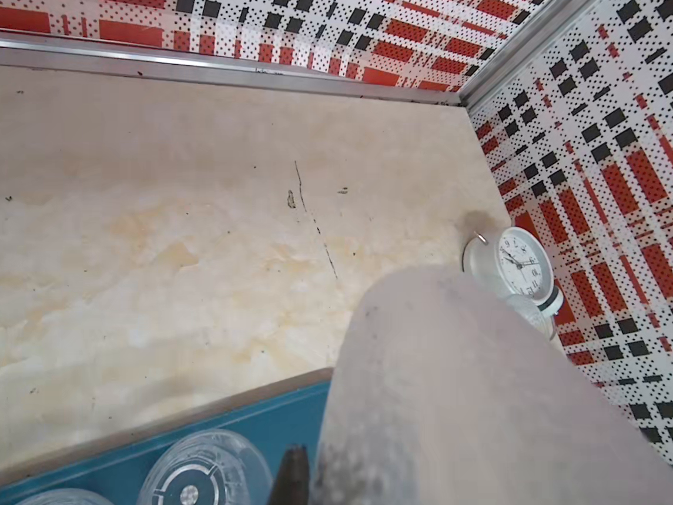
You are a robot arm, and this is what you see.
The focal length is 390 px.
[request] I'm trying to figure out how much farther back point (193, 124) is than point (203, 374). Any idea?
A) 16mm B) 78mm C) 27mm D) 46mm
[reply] B
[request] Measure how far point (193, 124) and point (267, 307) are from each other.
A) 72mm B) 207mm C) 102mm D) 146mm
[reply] B
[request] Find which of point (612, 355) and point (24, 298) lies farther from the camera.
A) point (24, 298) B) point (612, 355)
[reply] B
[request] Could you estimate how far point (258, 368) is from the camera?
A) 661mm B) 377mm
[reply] B
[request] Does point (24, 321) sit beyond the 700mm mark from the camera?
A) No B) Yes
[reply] A
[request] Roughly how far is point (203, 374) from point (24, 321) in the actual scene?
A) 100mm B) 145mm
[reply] B
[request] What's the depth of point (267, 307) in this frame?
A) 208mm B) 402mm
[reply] B
